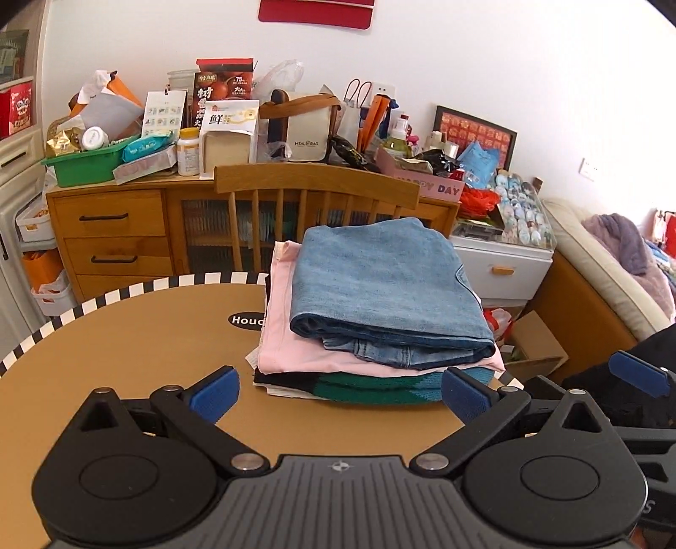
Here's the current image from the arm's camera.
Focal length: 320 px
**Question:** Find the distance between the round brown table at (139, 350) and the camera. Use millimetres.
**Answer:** ~364 mm.

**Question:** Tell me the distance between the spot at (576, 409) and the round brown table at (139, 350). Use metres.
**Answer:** ~0.459 m.

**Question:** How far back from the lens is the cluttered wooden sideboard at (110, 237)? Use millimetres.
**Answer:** ~696 mm.

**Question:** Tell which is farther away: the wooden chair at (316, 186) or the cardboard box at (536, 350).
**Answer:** The cardboard box.

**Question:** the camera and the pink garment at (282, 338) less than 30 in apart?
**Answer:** Yes.

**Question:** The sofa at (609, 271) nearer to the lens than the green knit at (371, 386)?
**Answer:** No.

